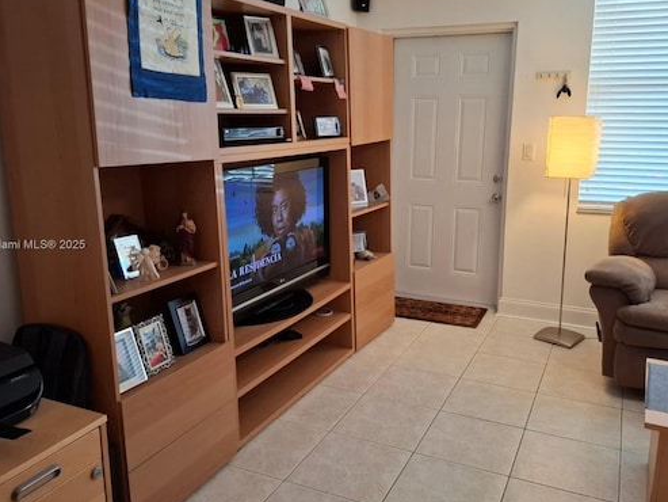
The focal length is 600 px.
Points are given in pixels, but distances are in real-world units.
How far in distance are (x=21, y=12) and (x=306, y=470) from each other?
1.93m

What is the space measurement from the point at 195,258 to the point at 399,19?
2.66 m

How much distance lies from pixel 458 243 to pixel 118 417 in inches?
120

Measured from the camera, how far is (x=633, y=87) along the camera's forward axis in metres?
3.71

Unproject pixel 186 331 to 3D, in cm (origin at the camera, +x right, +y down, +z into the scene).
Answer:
(-57, 31, 235)

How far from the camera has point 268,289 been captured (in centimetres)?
290

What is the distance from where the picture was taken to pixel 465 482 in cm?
238

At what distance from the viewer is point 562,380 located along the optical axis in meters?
3.25

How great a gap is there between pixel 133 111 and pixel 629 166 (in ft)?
10.4

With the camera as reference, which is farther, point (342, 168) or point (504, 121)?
point (504, 121)

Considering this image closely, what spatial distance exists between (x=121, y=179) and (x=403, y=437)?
5.37 feet

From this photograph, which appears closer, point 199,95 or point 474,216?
point 199,95

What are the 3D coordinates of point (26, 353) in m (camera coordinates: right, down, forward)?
(-0.85, 0.28, 1.69)

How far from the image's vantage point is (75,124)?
1784mm

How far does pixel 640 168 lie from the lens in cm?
379

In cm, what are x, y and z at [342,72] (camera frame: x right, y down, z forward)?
(4, -97, 324)

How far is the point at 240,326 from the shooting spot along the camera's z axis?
2.79 metres

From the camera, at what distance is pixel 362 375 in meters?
3.35

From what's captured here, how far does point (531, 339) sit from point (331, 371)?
137 cm

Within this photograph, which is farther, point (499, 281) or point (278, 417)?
point (499, 281)

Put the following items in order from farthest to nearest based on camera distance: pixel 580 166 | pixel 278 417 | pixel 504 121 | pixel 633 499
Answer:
pixel 504 121 → pixel 580 166 → pixel 278 417 → pixel 633 499

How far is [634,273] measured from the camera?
3.01m

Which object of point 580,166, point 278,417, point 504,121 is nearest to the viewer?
point 278,417
